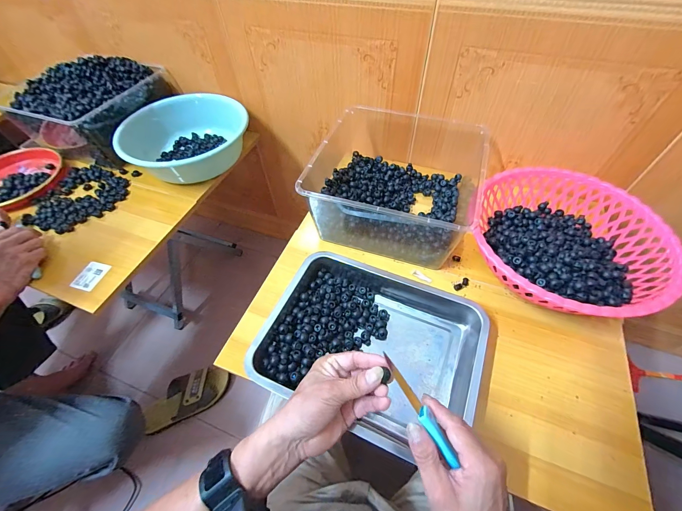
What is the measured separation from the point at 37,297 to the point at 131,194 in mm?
693

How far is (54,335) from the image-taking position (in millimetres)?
1015

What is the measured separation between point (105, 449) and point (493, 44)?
1007 mm

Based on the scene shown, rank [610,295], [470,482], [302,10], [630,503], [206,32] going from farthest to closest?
1. [206,32]
2. [302,10]
3. [610,295]
4. [630,503]
5. [470,482]

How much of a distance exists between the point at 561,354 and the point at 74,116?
1.100 m

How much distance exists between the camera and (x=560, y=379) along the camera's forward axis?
0.445 metres

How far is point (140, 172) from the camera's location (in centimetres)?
76.7

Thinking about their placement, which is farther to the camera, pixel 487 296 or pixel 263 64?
pixel 263 64

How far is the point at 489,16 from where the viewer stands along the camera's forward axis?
1.628ft

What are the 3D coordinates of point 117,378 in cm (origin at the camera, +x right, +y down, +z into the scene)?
(-75.9, 42.0, 102.1)

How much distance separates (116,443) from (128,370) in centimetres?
60.2

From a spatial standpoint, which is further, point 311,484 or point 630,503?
point 311,484

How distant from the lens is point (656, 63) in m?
0.465

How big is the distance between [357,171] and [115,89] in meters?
0.688

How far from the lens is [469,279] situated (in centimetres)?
55.0

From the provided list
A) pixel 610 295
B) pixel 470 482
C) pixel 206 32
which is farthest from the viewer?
pixel 206 32

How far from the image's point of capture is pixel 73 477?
1.741ft

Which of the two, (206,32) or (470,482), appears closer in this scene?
(470,482)

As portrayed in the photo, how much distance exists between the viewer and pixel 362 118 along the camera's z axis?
0.697 meters

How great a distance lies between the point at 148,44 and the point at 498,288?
3.407 feet

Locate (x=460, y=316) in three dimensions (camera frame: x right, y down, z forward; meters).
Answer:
(0.194, 0.099, 0.488)

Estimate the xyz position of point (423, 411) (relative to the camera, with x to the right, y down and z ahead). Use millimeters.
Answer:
(84, 159, 305)

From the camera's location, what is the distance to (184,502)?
0.297m
